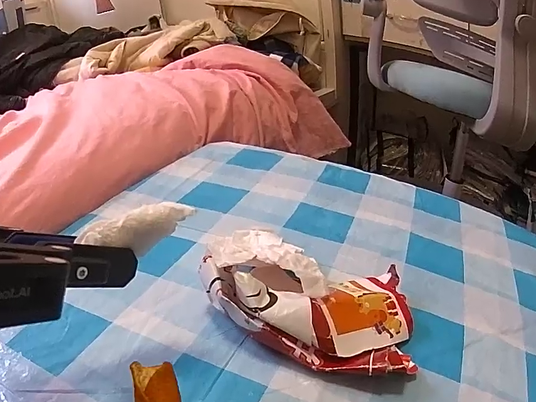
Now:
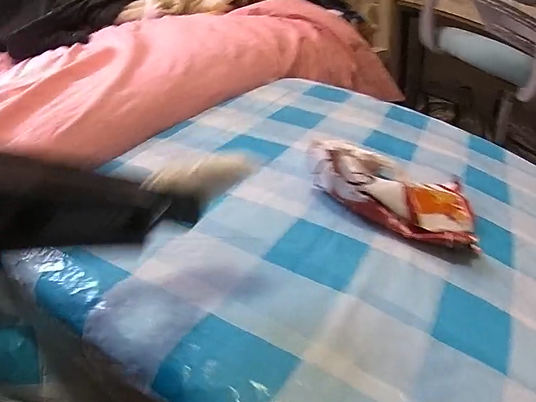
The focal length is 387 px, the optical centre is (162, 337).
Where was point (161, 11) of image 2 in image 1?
[96, 70]
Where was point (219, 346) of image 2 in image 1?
out of view
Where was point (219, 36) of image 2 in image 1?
[141, 99]
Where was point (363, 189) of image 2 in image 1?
[260, 316]
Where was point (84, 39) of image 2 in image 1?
[20, 104]
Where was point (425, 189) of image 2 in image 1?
[348, 295]
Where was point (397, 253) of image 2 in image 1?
[302, 393]
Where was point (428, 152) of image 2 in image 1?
[365, 224]
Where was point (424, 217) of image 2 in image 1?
[341, 339]
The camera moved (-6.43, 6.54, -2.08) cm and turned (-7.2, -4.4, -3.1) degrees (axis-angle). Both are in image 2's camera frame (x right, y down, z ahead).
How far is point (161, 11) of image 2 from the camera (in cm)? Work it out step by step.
Match in image 1: (96, 70)
Lens distortion: too large to triangulate
Depth ≈ 69.0 cm
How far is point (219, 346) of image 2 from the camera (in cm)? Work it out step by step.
Match in image 1: out of view, so can't triangulate
Depth ≈ 18.9 cm
